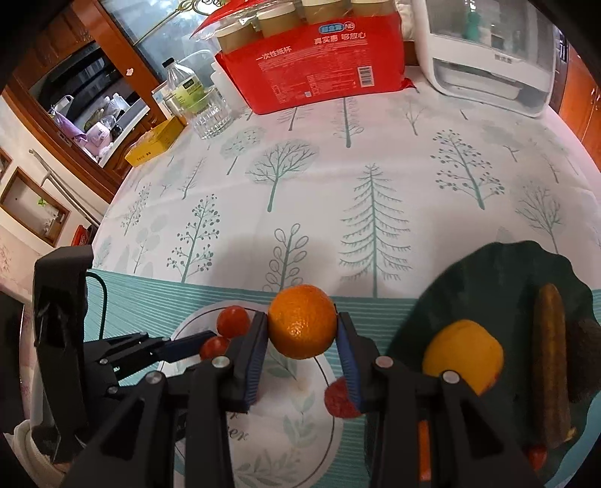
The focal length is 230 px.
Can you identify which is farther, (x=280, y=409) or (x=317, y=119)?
(x=317, y=119)

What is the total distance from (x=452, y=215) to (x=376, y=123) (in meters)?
0.171

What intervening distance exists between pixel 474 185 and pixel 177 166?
1.586 feet

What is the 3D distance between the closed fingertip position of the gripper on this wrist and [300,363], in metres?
0.062

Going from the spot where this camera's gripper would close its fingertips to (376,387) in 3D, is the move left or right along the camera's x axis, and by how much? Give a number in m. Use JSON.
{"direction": "right", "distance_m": 0.025}

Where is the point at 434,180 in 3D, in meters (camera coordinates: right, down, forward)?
(0.138, -0.080, 0.200)

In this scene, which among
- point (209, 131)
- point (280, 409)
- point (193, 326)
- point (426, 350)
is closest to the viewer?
point (426, 350)

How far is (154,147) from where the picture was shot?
44.4cm

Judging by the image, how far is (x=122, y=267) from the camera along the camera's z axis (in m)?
0.309

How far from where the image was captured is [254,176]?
28.2 centimetres

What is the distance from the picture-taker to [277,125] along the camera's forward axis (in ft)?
1.070

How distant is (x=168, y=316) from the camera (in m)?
0.232

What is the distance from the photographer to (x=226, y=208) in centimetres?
27.2

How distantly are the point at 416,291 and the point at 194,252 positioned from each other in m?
0.242

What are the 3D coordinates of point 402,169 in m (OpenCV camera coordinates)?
(0.109, -0.095, 0.217)

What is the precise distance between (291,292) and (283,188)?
0.171 m

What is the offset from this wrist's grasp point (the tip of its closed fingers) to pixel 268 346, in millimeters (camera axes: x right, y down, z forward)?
(-29, 38, 54)

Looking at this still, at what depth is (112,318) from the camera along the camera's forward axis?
0.883ft

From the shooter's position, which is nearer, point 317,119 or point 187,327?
point 187,327

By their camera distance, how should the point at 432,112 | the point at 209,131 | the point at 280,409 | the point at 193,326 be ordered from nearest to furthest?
the point at 280,409, the point at 193,326, the point at 432,112, the point at 209,131

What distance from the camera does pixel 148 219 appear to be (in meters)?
0.335

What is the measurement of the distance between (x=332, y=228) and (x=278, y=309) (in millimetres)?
121

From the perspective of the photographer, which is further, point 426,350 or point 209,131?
point 209,131

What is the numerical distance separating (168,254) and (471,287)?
13.24 inches

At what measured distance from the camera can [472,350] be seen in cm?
9.2

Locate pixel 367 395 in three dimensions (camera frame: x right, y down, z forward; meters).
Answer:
(0.022, 0.047, 0.065)

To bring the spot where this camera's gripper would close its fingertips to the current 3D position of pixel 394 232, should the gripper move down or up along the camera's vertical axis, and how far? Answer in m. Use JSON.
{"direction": "up", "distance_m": 0.059}
